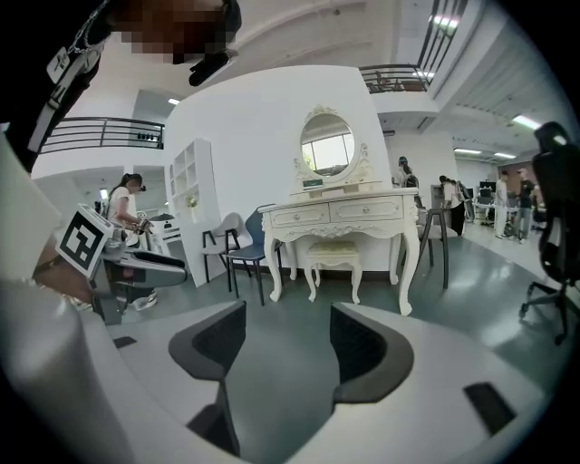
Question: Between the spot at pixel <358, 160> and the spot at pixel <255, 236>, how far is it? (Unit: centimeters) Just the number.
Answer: 120.3

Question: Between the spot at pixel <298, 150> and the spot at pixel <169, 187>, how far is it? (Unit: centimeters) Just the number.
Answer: 240.7

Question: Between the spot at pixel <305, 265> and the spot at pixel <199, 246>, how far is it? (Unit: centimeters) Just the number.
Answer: 133.5

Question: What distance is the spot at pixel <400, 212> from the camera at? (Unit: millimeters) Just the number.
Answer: 587

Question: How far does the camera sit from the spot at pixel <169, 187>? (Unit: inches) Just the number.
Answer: 76.7

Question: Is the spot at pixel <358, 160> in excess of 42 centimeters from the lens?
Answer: yep

